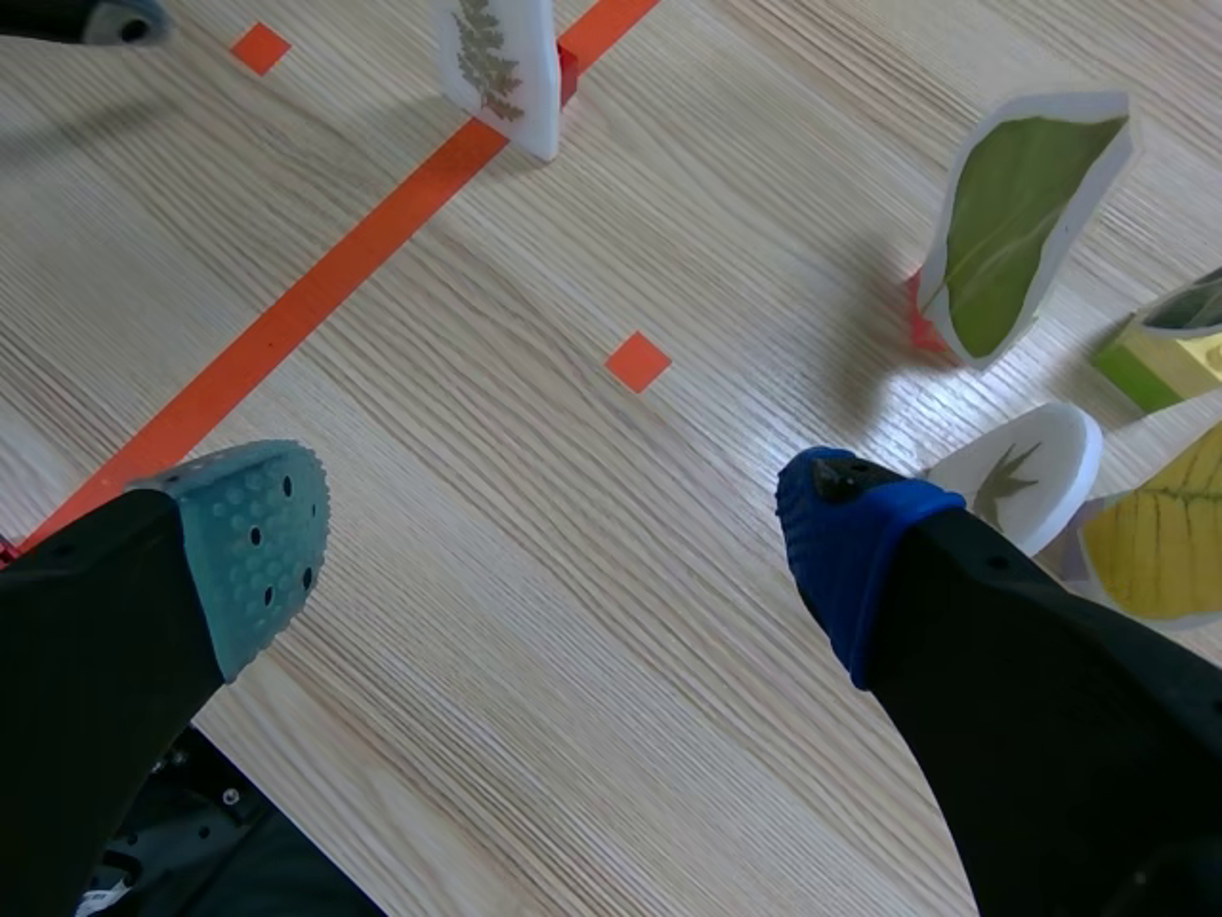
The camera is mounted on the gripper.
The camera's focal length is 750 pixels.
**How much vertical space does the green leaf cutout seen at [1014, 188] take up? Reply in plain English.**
I'd say 4.9 in.

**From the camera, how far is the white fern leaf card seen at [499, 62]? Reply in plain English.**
I'd estimate 11.2 in.

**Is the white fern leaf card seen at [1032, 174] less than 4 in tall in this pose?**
no

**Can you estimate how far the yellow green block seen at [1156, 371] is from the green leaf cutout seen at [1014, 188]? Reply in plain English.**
approx 4.8 in

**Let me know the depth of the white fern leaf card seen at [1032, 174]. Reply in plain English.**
8.9 in.

